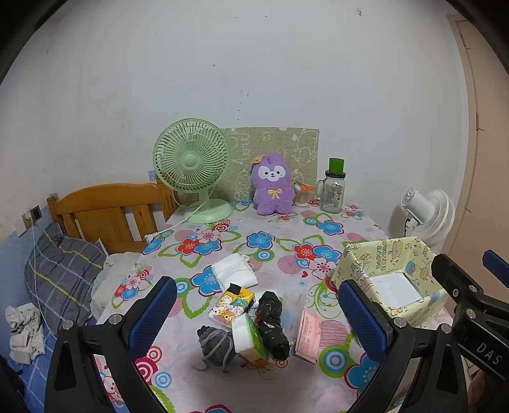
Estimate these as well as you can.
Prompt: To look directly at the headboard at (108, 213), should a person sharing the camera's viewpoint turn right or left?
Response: left

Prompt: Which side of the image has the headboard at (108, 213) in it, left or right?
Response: left

